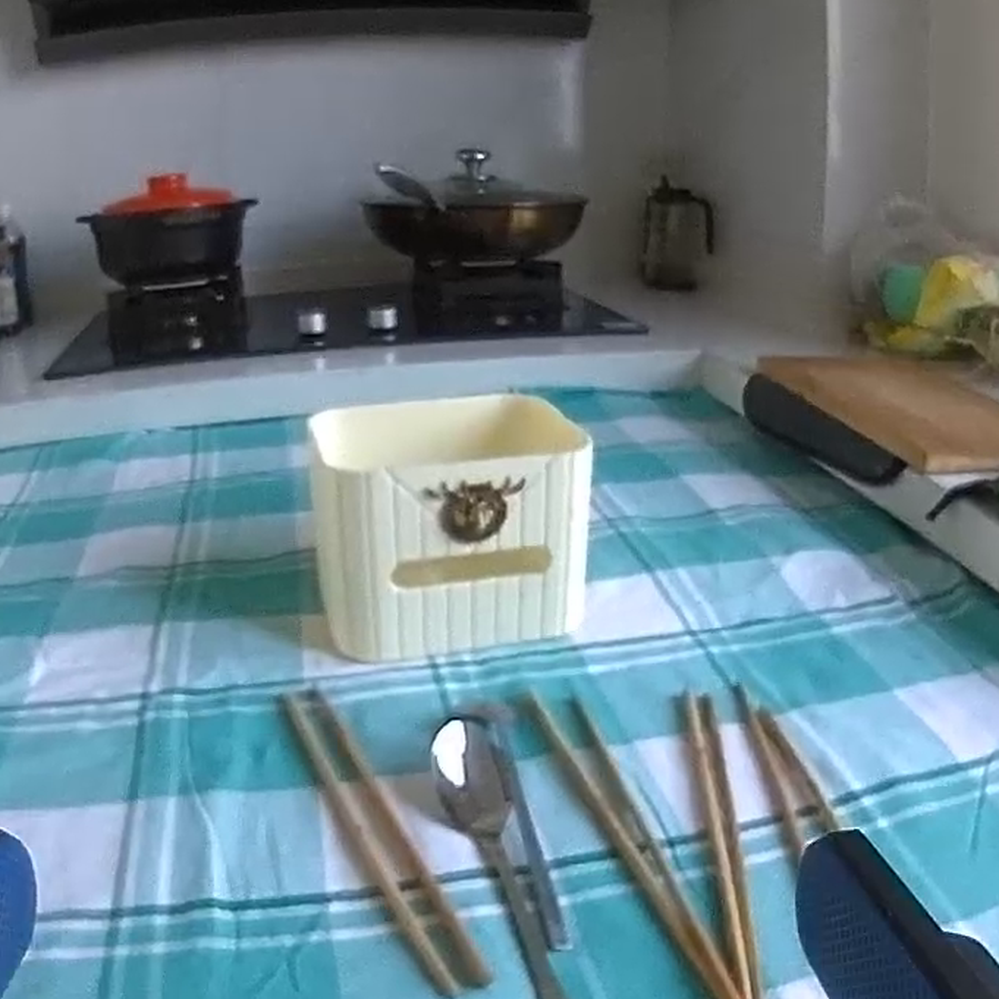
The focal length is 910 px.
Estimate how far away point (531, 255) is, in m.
1.17
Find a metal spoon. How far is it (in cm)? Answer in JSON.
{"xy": [473, 795], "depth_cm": 41.6}
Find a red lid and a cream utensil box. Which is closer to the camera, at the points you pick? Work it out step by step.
Red lid: pixel (170, 192), depth: about 109.6 cm
Cream utensil box: pixel (448, 511), depth: about 51.0 cm
Comparison: 51.0 < 109.6
Closer: cream utensil box
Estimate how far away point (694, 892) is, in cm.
37.1
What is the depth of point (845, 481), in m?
0.76
